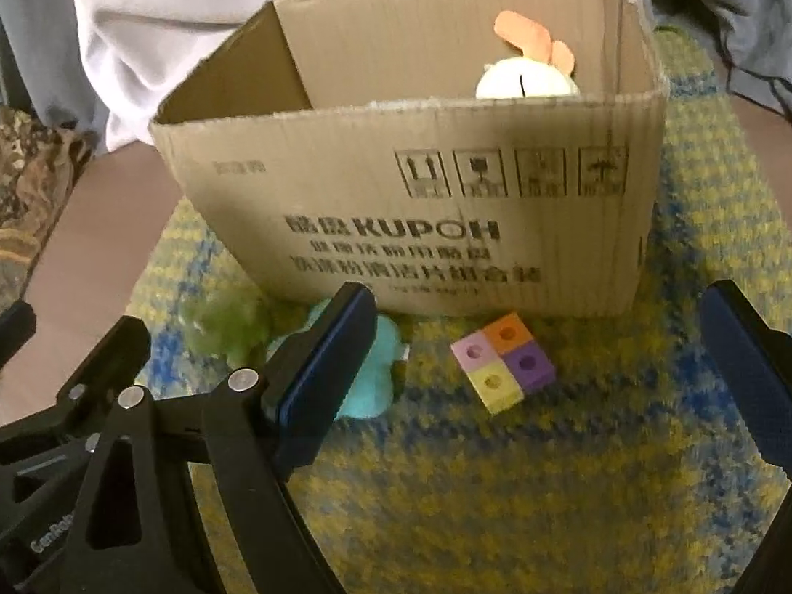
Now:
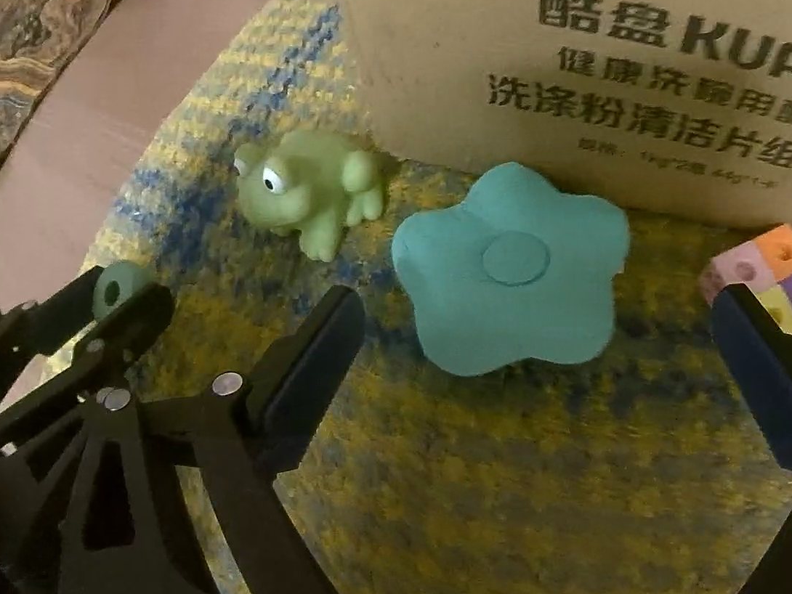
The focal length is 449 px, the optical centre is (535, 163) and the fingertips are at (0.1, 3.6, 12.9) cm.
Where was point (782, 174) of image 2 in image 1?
[478, 284]
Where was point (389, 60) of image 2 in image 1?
[244, 251]
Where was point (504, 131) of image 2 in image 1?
[315, 282]
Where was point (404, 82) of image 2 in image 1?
[257, 261]
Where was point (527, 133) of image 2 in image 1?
[326, 282]
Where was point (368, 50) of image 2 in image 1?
[233, 246]
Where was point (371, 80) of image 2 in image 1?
[243, 261]
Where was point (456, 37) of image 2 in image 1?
[265, 240]
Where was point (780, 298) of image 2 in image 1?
[499, 368]
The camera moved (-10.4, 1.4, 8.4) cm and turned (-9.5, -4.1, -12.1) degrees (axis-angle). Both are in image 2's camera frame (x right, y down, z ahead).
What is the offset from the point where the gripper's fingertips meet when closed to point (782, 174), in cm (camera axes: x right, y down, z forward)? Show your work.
In image 1: (478, 284)
Lens distortion: too large to triangulate
Depth by eye ≈ 13.6 cm
Right of the camera ≈ 8.4 cm
Down from the camera ≈ 0.4 cm
Offset = (right, down, depth) - fingertips = (8.4, 0.4, 13.6) - (0.1, 3.6, 12.9) = (8.3, -3.2, 0.7) cm
Is that point where the fingertips would close? no
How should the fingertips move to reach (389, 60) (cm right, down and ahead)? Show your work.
In image 1: (244, 251)
Lens distortion: too large to triangulate
Depth by eye ≈ 14.0 cm
Right of the camera ≈ -4.9 cm
Down from the camera ≈ -3.4 cm
Offset = (right, down, depth) - fingertips = (-4.9, -3.4, 14.0) - (0.1, 3.6, 12.9) = (-5.0, -7.0, 1.1) cm
Is that point where the fingertips would close? no
